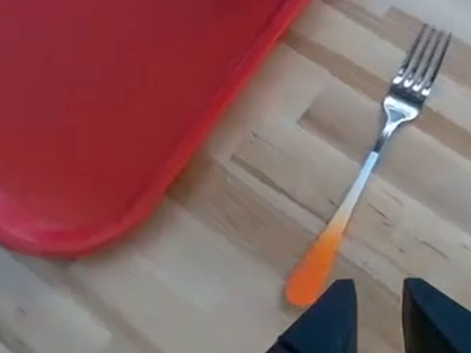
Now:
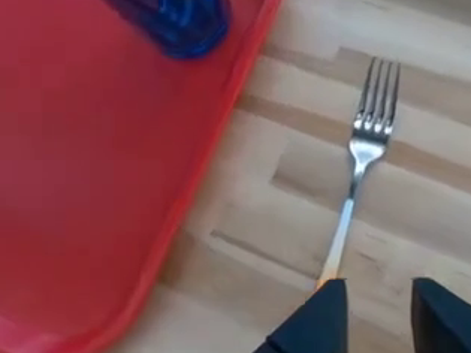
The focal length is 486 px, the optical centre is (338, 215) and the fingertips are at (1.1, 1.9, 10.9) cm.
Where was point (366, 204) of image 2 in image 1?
[388, 161]
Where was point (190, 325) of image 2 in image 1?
[192, 244]
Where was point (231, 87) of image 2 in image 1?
[277, 21]
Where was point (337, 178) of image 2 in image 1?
[365, 131]
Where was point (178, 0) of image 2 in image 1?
out of view
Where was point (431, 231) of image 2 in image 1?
[446, 200]
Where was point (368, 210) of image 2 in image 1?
[389, 167]
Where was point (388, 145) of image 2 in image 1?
[421, 111]
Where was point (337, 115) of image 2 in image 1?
[377, 71]
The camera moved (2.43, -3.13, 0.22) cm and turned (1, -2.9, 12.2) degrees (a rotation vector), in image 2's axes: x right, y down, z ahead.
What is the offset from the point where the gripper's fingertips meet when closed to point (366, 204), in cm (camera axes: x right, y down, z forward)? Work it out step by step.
Match in image 1: (388, 161)
Lens distortion: small
Corrected for the turn = (388, 161) rotated by (-1, 2.9, -12.2) degrees = (401, 157)
Shift in y = 157 - 204 = -47 px
Pixels from centre = 157 - 215 = -58 px
Depth = (focal length · move down - pixels from centre · move ahead) / shift = (486 · (-3.13) - (-58) · 0.22) / (-47) = (-1521.18 - (-12.76)) / (-47) = -1508.42 / (-47) = 32.1 cm
Right of the camera = (x - centre x) · depth / focal length = (366 - 338) · 32.1 / 486 = 1.8 cm
Down from the camera = (y - centre y) · depth / focal length = (204 - 215) · 32.1 / 486 = -0.7 cm
From the fingertips = (right, down, depth) - fingertips = (1.8, -0.7, 32.1) - (1.1, 1.9, 10.9) = (0.7, -2.6, 21.2) cm
Is that point where the fingertips would close? no
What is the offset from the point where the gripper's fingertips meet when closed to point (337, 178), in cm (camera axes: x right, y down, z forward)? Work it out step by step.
Match in image 1: (365, 131)
Lens distortion: small
Corrected for the turn = (365, 131) rotated by (-1, 2.9, -12.2) degrees = (372, 133)
Shift in y = 133 - 178 = -45 px
Pixels from centre = 133 - 215 = -82 px
Depth = (focal length · move down - pixels from centre · move ahead) / shift = (486 · (-3.13) - (-82) · 0.22) / (-45) = (-1521.18 - (-18.04)) / (-45) = -1503.14 / (-45) = 33.4 cm
Right of the camera = (x - centre x) · depth / focal length = (337 - 338) · 33.4 / 486 = -0.1 cm
Down from the camera = (y - centre y) · depth / focal length = (178 - 215) · 33.4 / 486 = -2.5 cm
From the fingertips = (right, down, depth) - fingertips = (-0.1, -2.5, 33.4) - (1.1, 1.9, 10.9) = (-1.2, -4.4, 22.5) cm
Is that point where the fingertips would close? no
